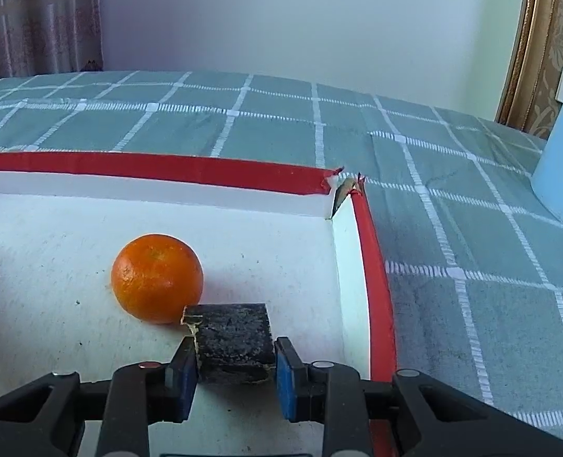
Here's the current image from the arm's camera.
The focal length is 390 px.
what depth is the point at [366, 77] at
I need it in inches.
About 37.9 inches.

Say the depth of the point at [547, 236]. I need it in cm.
It's roughly 30.3 centimeters from the lens.

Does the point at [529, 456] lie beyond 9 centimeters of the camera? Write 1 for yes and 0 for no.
0

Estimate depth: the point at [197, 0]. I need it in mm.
Estimated at 968 millimeters.

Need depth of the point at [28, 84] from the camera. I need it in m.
I'd estimate 0.488 meters.

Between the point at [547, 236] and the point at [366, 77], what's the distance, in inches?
Roughly 30.4 inches.

